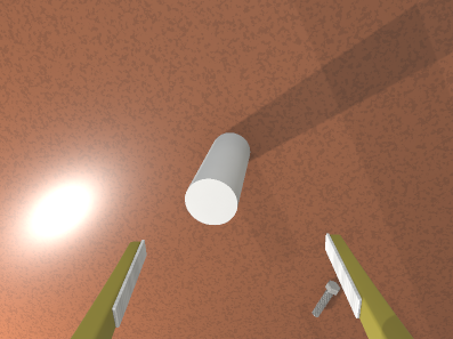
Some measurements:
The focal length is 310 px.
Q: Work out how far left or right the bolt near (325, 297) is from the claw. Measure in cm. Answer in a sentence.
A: The TCP must translate sideways to align with the bolt near (325, 297), by 9.5 cm right.
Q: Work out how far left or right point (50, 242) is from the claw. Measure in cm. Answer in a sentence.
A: The TCP must translate sideways to align with point (50, 242), by 20.9 cm left.
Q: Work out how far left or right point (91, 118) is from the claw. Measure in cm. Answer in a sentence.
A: The TCP must translate sideways to align with point (91, 118), by 13.2 cm left.
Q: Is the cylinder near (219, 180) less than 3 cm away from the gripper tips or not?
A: no
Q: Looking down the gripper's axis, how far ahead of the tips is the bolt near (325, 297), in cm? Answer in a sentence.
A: Ignoring sideways offset, the bolt near (325, 297) is ahead of the fingertips along the approach axis by 13.6 cm.
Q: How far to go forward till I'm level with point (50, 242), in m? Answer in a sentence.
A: For the fingertips to be even with point (50, 242), the arm must advance 0.191 m.
